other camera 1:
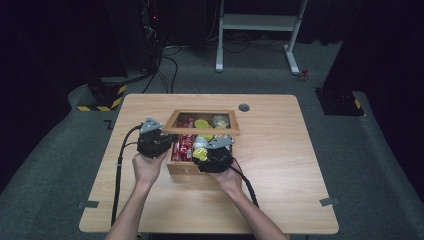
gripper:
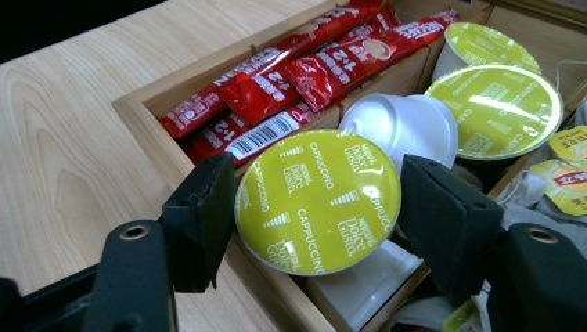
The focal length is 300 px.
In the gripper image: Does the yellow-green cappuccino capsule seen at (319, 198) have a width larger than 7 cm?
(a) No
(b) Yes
(a) No
